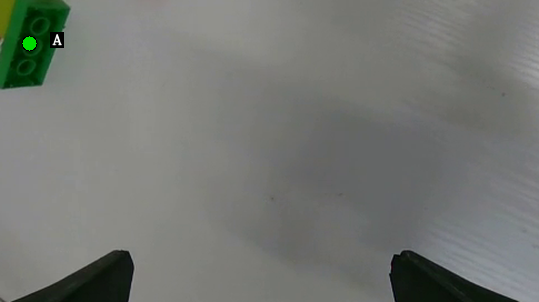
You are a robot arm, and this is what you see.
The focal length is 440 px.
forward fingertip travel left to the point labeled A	18 centimetres
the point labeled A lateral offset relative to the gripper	left: 15 centimetres
